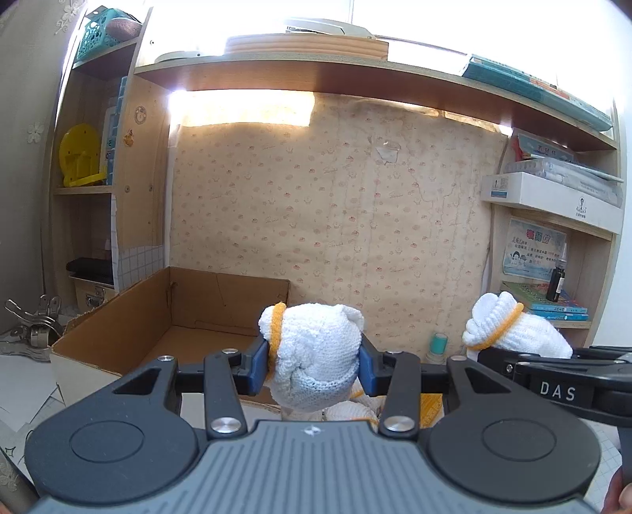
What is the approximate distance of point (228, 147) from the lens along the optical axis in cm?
46.0

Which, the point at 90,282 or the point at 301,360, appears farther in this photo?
the point at 90,282

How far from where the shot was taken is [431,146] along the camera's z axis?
1.355ft

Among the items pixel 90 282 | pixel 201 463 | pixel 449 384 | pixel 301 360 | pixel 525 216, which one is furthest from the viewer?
pixel 90 282

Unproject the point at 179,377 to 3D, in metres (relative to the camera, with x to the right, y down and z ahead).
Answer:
(-0.045, 0.037, 0.087)

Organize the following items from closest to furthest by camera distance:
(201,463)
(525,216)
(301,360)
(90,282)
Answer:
(201,463) < (301,360) < (525,216) < (90,282)

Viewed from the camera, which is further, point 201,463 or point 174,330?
point 174,330

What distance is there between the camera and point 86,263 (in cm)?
45.2

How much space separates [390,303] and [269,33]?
1.504 feet

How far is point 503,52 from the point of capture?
355 millimetres

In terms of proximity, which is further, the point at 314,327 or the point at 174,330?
the point at 174,330

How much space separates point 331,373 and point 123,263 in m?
0.423

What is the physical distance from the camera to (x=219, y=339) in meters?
0.492

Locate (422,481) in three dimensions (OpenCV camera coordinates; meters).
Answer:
(0.020, 0.039, 0.040)

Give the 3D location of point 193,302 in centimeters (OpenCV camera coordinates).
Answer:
(-21.4, 6.2, 49.9)

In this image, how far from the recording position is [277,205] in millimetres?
468

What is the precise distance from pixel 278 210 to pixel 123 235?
258mm

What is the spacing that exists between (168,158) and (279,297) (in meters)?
0.330

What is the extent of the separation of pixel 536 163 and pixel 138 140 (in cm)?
58.9

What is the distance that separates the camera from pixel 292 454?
51mm

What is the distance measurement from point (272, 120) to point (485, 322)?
0.426 metres

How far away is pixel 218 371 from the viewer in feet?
0.285

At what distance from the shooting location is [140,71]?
315mm
